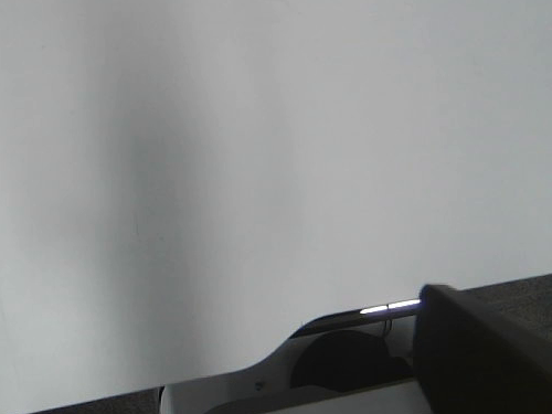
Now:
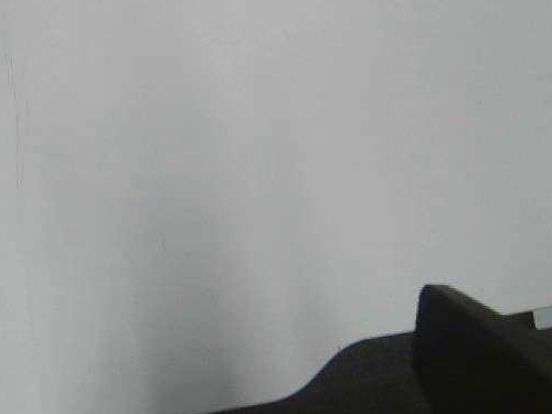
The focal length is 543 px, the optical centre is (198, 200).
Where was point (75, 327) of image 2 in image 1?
[47, 313]
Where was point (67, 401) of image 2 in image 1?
[44, 379]
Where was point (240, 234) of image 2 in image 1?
[213, 218]
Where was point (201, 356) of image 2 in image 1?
[171, 335]
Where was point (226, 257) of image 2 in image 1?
[198, 242]
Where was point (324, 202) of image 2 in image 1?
[299, 183]
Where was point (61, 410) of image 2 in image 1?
[38, 387]
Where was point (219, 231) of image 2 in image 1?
[192, 214]
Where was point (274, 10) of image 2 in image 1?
out of view
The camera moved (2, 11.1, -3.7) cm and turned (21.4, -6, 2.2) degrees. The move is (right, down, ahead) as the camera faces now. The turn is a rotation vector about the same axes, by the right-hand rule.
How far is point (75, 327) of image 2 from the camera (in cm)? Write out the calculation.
Same point in image 1: (47, 313)
Lens distortion: small
With the camera's turn undone = (47, 313) rotated by (-21.4, 6, -2.2) degrees = (97, 554)
Parallax in y = 554 − 327 = 227 px
Pixels from centre = 554 − 200 = 354 px
Depth = (focal length × move down − pixels from centre × move ahead) ÷ parallax = (543 × 11.1 − 354 × (-3.7)) ÷ 227 = (6027.3 − (-1309.8)) ÷ 227 = 7337.1 ÷ 227 = 32.3 cm
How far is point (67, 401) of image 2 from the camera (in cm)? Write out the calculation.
Same point in image 1: (44, 379)
Lens distortion: small
With the camera's turn undone = (44, 379) rotated by (-21.4, 6, -2.2) degrees = (89, 647)
Parallax in y = 647 − 401 = 246 px
Pixels from centre = 647 − 200 = 447 px
Depth = (focal length × move down − pixels from centre × move ahead) ÷ parallax = (543 × 11.1 − 447 × (-3.7)) ÷ 246 = (6027.3 − (-1653.9)) ÷ 246 = 7681.2 ÷ 246 = 31.2 cm
